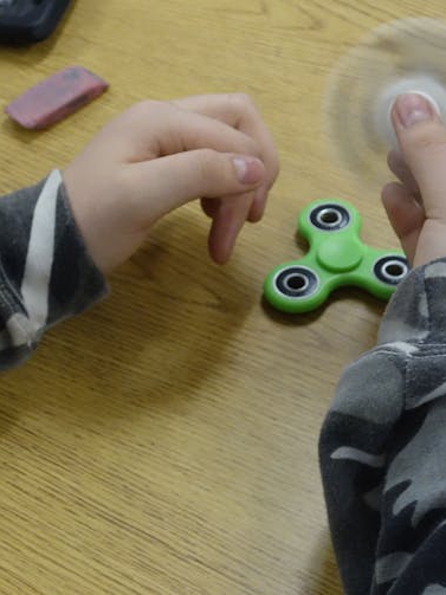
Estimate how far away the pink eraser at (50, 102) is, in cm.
67.0
